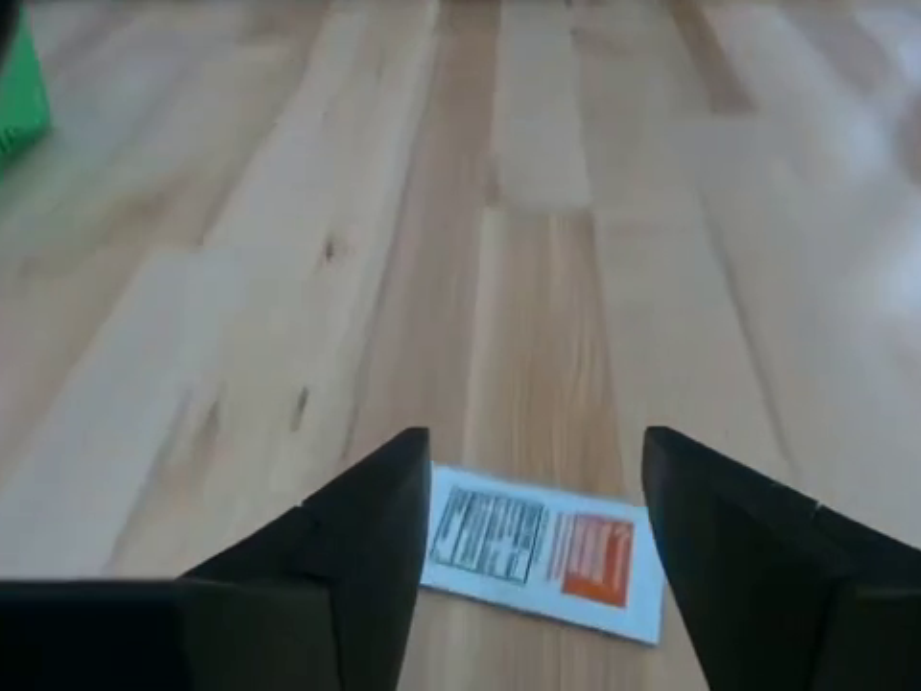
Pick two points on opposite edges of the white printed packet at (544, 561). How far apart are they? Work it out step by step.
True size ≈ 3.1 cm
Opposite edges: (533, 613), (559, 493)
Size in pixels = √((559 - 533)² + (613 - 493)²) = 123 px
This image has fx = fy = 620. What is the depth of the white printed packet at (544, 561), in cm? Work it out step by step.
Depth = focal length · true size / size in pixels = 620 · 3.1 / 123 = 15.6 cm
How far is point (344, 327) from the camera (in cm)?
21.1
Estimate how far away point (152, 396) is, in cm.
19.3
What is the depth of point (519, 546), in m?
0.15
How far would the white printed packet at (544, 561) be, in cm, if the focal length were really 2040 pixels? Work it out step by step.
Depth = focal length · true size / size in pixels = 2040 · 3.1 / 123 = 51.4 cm
